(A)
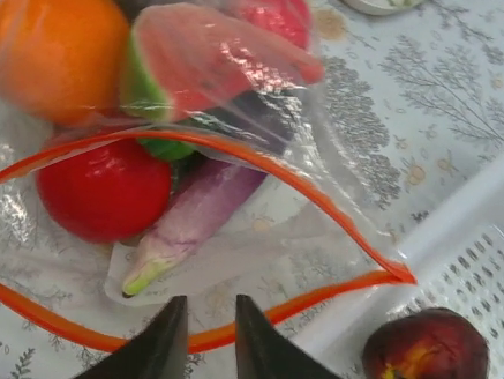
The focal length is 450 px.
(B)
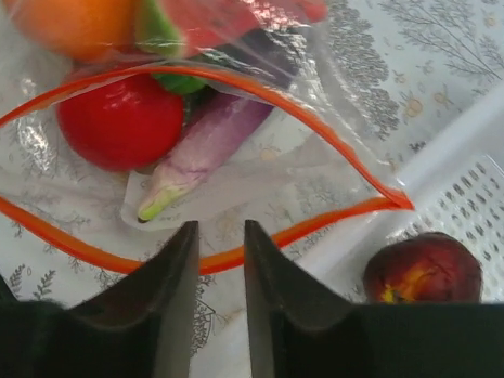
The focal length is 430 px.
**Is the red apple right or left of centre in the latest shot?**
right

